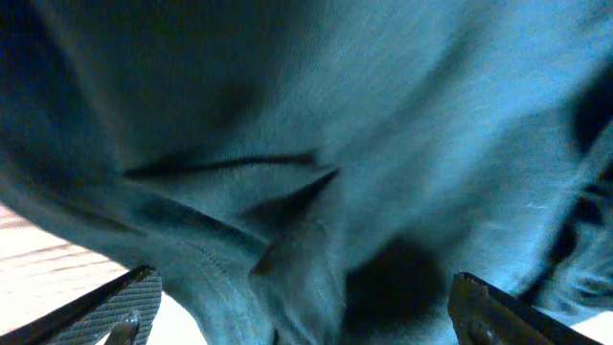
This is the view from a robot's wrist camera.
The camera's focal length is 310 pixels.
fingertip centering move for the dark garment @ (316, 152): 0.4 cm right, then 2.8 cm up
the dark garment forward separation from fingertips along the tool axis: 3.6 cm
